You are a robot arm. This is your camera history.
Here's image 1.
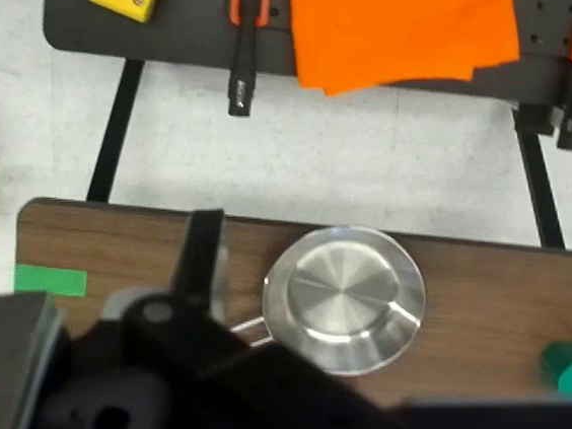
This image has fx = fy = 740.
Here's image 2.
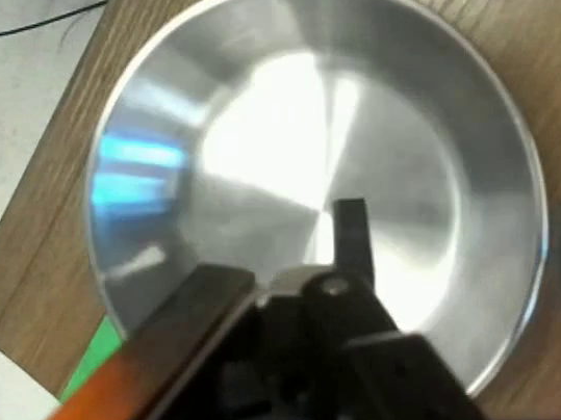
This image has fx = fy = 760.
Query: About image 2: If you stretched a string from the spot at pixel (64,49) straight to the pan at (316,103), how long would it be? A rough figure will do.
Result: The spot at pixel (64,49) and the pan at (316,103) are 956 mm apart.
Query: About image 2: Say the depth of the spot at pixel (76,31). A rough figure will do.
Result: From where the picture was taken, the spot at pixel (76,31) is about 1098 mm away.
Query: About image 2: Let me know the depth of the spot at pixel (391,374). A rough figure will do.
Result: From where the picture was taken, the spot at pixel (391,374) is about 96 mm away.
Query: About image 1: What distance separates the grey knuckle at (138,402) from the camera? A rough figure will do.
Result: The distance between the camera and the grey knuckle at (138,402) comes out to 115 mm.
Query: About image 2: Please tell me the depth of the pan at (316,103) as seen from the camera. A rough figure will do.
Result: Measured from the camera, the pan at (316,103) is 231 mm away.
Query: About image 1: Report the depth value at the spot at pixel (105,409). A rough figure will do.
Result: Measured from the camera, the spot at pixel (105,409) is 114 mm away.
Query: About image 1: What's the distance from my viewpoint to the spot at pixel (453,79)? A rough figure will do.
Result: From where the picture was taken, the spot at pixel (453,79) is about 604 mm away.
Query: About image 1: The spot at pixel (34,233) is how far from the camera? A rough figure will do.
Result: The distance between the camera and the spot at pixel (34,233) comes out to 634 mm.
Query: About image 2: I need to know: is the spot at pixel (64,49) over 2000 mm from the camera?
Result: no
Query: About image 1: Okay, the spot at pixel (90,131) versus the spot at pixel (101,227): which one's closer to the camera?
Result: When the spot at pixel (90,131) and the spot at pixel (101,227) are compared by distance to the camera, the closer is the spot at pixel (101,227).
